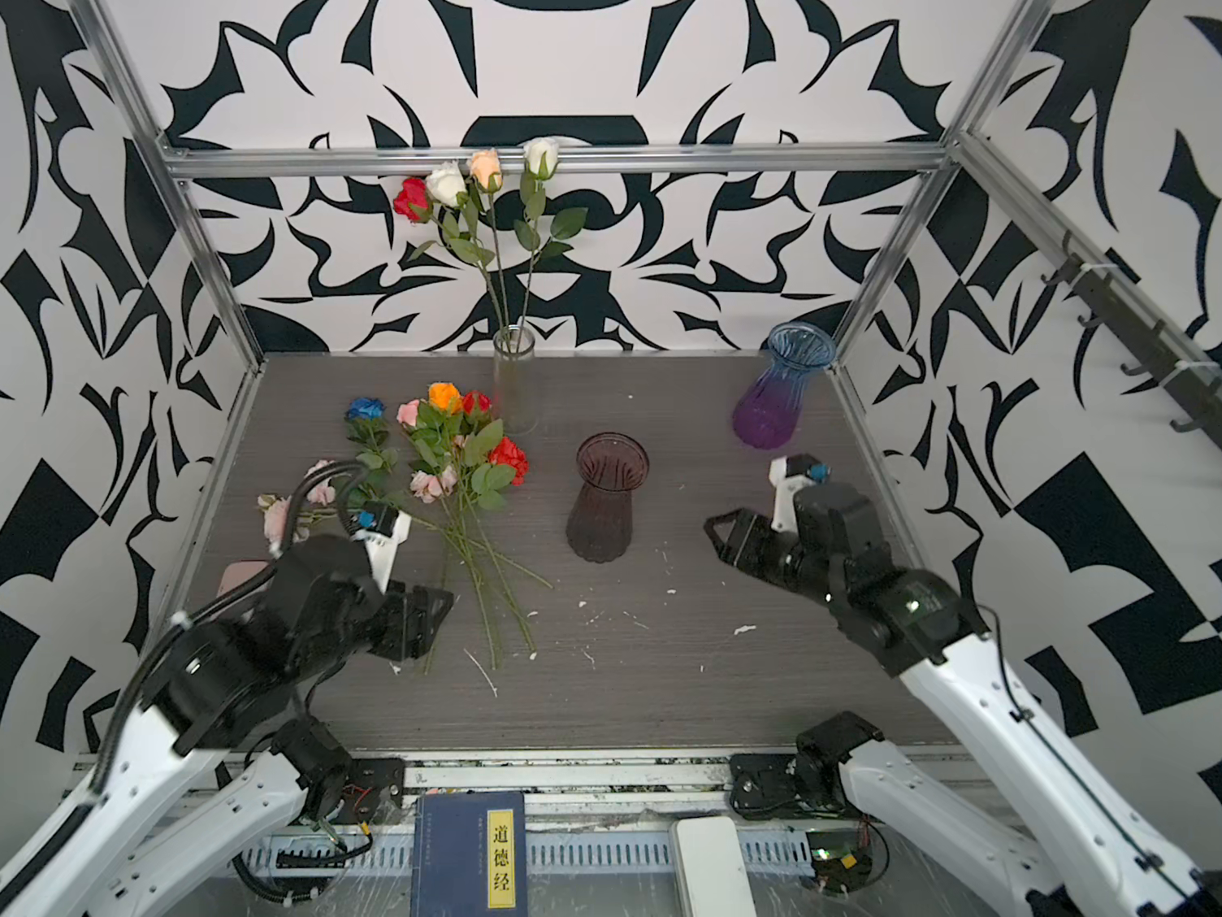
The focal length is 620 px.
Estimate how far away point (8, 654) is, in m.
0.683
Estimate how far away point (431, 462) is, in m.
1.008
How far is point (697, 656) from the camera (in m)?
0.866
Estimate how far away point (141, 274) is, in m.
0.932
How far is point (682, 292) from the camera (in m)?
1.186
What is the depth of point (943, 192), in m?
0.985
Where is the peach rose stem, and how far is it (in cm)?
(486, 167), 88.5 cm
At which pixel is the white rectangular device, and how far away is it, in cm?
(710, 863), 66.4 cm
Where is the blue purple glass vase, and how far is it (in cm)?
(769, 412), 105.0 cm
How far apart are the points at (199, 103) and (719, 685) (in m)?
1.115
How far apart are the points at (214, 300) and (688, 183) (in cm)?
86.8
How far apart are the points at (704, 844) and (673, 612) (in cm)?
30.2
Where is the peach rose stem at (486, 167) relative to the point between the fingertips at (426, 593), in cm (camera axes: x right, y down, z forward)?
5.7, -55.8, 19.0
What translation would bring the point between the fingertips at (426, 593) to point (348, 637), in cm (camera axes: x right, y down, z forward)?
-4.8, -0.2, -14.4
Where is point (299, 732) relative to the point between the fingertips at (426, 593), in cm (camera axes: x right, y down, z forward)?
-13.5, 14.6, -2.2
